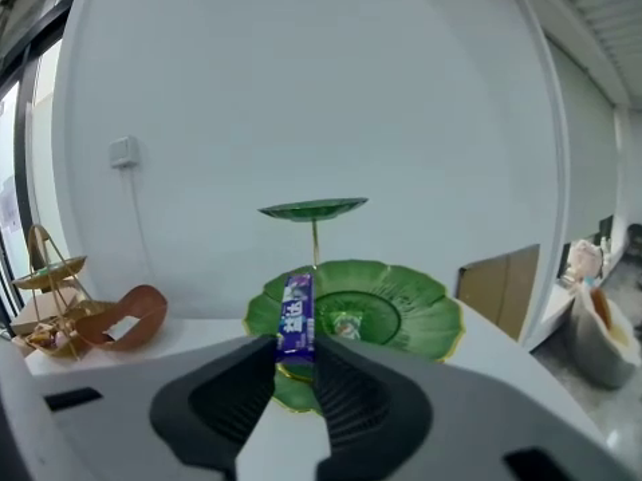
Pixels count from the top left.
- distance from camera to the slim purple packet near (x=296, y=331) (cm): 11
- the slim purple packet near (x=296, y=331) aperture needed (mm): 20
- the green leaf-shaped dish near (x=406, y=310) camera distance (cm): 18
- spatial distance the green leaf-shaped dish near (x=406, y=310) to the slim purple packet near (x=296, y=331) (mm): 137
